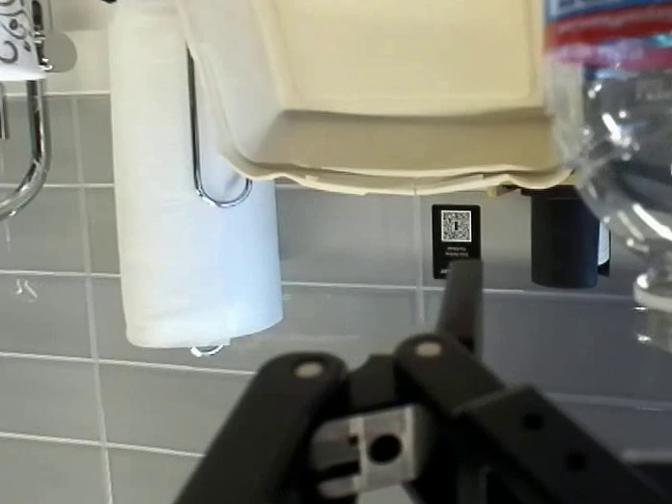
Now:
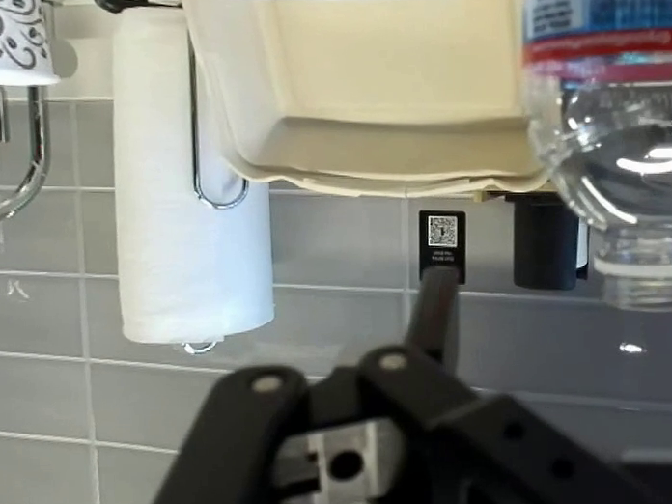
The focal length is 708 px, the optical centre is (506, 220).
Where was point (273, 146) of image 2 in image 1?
[274, 141]
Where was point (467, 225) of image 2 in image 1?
[482, 219]
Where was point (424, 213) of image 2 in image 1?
[436, 208]
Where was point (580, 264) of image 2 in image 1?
[602, 260]
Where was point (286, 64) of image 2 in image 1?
[285, 53]
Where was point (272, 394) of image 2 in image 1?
on the gripper
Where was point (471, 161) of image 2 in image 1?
[485, 156]
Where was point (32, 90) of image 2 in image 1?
[31, 85]
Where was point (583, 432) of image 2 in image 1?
[606, 434]
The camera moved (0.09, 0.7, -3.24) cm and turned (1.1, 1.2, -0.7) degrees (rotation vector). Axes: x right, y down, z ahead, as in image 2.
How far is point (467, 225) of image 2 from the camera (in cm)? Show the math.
Same point in image 1: (482, 219)
Lens distortion: small
With the camera's turn undone = (482, 219) rotated by (-1.1, -1.2, 0.7) degrees = (467, 232)
Shift in y = 232 − 225 = 7 px, too small to triangulate
Depth by eye ≈ 71.6 cm
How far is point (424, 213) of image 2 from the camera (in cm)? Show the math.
Same point in image 1: (436, 208)
Lens distortion: small
With the camera's turn undone = (436, 208) rotated by (-1.1, -1.2, 0.7) degrees = (421, 221)
Shift in y = 221 − 213 = 8 px, too small to triangulate
Depth by eye ≈ 72.6 cm
